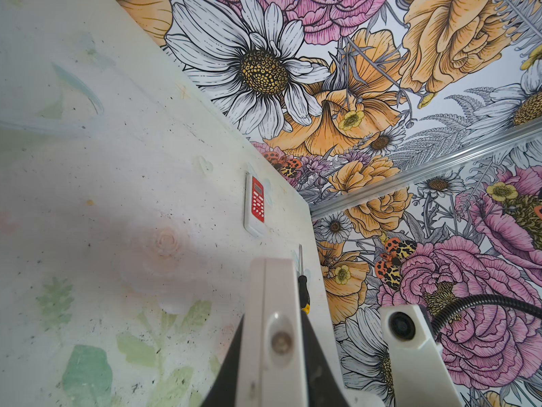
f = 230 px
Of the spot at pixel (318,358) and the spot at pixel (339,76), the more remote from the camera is the spot at pixel (339,76).
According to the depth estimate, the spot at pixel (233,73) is forty-five centimetres from the camera.
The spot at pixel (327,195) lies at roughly eighty-seven centimetres from the camera.
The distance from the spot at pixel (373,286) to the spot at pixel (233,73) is seventy centimetres.
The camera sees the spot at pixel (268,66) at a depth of forty-five centimetres.
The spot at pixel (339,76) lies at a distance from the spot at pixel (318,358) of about fifty-two centimetres.
